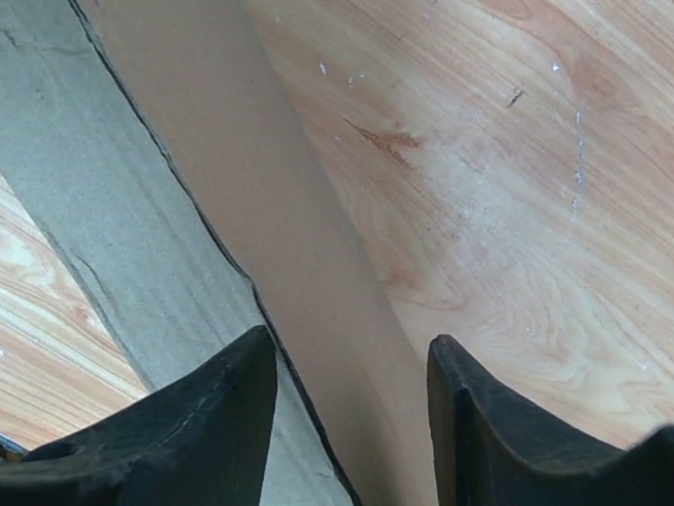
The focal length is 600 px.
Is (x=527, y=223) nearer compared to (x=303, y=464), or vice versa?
(x=303, y=464)

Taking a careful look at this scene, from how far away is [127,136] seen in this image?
0.431ft

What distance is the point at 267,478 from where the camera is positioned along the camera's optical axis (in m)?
0.152

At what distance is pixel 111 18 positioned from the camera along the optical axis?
0.131 metres

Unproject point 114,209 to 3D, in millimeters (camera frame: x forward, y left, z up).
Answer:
(137, 50, 10)

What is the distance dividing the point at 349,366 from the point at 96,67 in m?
0.097

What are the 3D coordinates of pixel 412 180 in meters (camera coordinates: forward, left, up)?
(0.224, -0.029, 0.027)

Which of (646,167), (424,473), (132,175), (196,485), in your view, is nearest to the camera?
(196,485)

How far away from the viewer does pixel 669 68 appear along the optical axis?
206 millimetres

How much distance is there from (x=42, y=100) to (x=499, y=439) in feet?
0.381

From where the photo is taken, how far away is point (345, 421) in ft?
0.491

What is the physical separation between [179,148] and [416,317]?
134 mm

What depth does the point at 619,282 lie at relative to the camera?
231 millimetres

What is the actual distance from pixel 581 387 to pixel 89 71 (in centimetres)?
21.6

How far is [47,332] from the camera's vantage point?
253 millimetres

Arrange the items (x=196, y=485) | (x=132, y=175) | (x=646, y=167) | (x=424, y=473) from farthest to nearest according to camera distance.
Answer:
1. (x=646, y=167)
2. (x=424, y=473)
3. (x=132, y=175)
4. (x=196, y=485)

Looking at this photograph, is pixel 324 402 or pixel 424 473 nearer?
pixel 324 402

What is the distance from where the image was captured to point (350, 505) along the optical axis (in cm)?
15.1

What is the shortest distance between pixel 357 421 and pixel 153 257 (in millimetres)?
66

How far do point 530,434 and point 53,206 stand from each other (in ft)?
0.376

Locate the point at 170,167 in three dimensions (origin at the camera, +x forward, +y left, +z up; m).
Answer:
(0.132, 0.036, 0.018)

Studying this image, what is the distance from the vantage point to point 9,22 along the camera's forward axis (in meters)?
0.128
